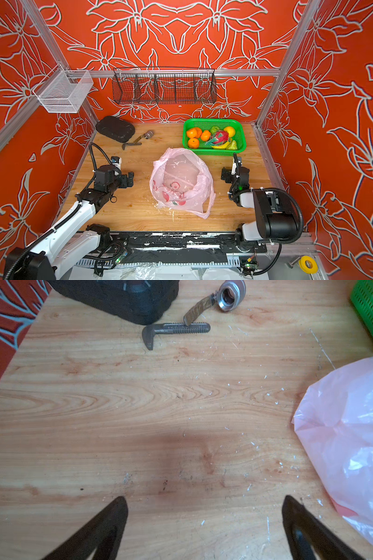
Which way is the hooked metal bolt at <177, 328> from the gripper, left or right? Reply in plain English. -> The side of the gripper that the hooked metal bolt at <177, 328> is on is the left.
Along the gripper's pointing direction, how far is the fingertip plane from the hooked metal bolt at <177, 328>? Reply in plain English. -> Along where the gripper points, the separation between its tips and the hooked metal bolt at <177, 328> is 26.3 cm.
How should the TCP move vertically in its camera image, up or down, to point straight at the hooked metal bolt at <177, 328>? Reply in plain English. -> In the wrist camera image, pointing straight at the hooked metal bolt at <177, 328> requires the gripper to move up.
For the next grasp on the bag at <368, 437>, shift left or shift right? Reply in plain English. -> To grasp the bag at <368, 437>, the jaws have to slide right.
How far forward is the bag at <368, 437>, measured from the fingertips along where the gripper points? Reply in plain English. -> The forward distance from the fingertips along the gripper's pointing direction to the bag at <368, 437> is 5.7 cm.
